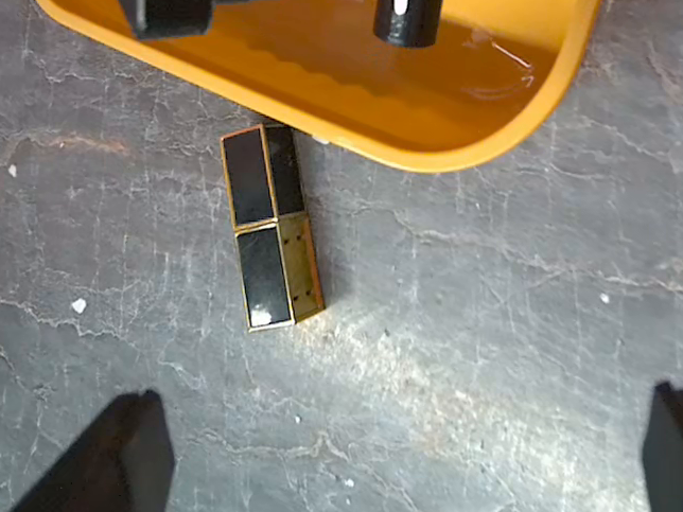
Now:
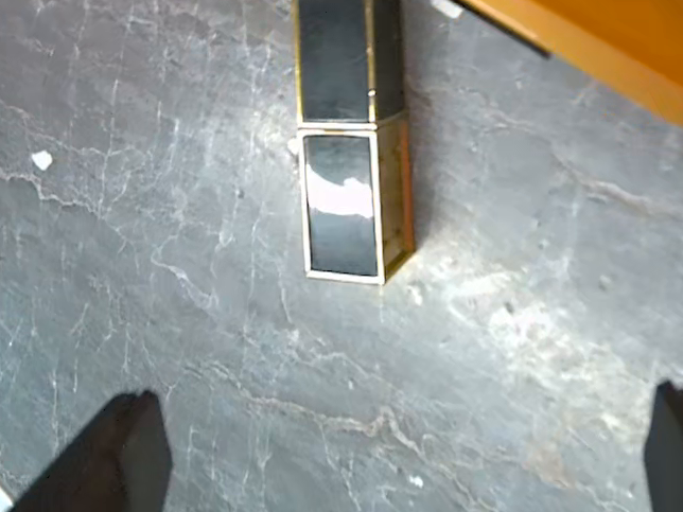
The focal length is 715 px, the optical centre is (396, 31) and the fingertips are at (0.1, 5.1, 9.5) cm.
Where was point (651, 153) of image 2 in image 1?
[450, 204]
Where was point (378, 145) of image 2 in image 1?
[282, 232]
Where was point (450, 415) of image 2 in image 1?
[363, 423]
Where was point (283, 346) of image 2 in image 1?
[251, 403]
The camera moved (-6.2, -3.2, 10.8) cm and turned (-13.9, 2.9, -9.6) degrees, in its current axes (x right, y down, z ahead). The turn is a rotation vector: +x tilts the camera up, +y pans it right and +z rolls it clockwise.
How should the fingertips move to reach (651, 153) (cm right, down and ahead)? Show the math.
Match in image 1: (450, 204)
Lens distortion: small
With the camera's turn undone = (450, 204) rotated by (13.9, -2.9, 9.6) degrees = (398, 31)
Shift in x = 398 - 651 = -253 px
Pixels from centre = 398 - 396 = 2 px
Depth = (focal length * move right - pixels from centre * move ahead) / shift = (715 * (-6.2) - 2 * 10.8) / (-253) = (-4433 - 21.6) / (-253) = -4454.6 / (-253) = 17.6 cm
Right of the camera ~ 6.3 cm
Down from the camera ~ 2.8 cm
Offset = (right, down, depth) - fingertips = (6.3, 2.8, 17.6) - (0.1, 5.1, 9.5) = (6.2, -2.3, 8.1) cm
Between the fingers? no
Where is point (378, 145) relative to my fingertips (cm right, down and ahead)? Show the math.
Match in image 1: (282, 232)
Lens distortion: small
With the camera's turn undone = (282, 232) rotated by (13.9, -2.9, 9.6) degrees = (232, 31)
Shift in x = 232 - 378 = -146 px
Pixels from centre = 232 - 396 = -164 px
Depth = (focal length * move right - pixels from centre * move ahead) / shift = (715 * (-6.2) - (-164) * 10.8) / (-146) = (-4433 - (-1771.2)) / (-146) = -2661.8 / (-146) = 18.2 cm
Right of the camera ~ -0.5 cm
Down from the camera ~ 2.7 cm
Offset = (right, down, depth) - fingertips = (-0.5, 2.7, 18.2) - (0.1, 5.1, 9.5) = (-0.6, -2.4, 8.7) cm
Between the fingers? no
